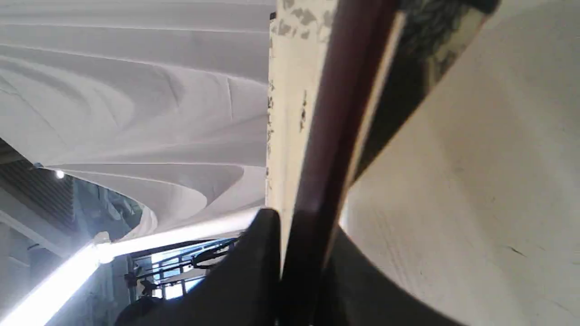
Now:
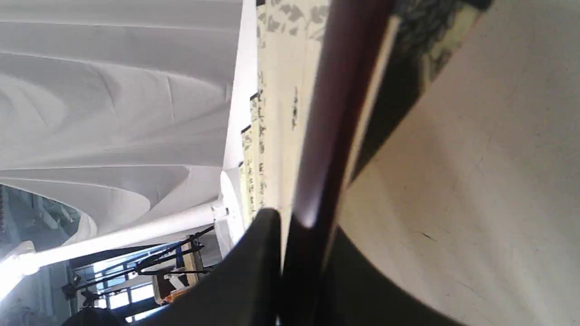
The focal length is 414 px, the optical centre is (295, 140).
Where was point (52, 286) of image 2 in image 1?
[113, 274]
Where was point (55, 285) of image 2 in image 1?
[116, 273]
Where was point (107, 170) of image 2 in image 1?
[169, 167]
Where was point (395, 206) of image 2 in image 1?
[479, 218]
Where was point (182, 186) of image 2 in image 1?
[237, 185]
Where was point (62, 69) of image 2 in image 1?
[133, 71]
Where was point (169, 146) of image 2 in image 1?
[226, 146]
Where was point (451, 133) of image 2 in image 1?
[552, 145]
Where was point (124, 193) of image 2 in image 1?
[183, 190]
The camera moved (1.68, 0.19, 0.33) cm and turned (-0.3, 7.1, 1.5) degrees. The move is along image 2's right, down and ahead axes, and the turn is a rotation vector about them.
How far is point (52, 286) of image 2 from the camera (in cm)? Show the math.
Match in image 1: (113, 274)
Lens distortion: small
Corrected for the turn = (113, 274) rotated by (0.3, -7.1, -1.5) degrees = (52, 286)
Parallax in x = 52 - 52 = 0 px, too small to triangulate
Estimated depth: about 549.8 cm
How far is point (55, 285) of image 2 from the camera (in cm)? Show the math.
Match in image 1: (116, 273)
Lens distortion: small
Corrected for the turn = (116, 273) rotated by (0.3, -7.1, -1.5) degrees = (56, 285)
Parallax in x = 56 - 55 = 1 px, too small to triangulate
Estimated depth: about 555.1 cm
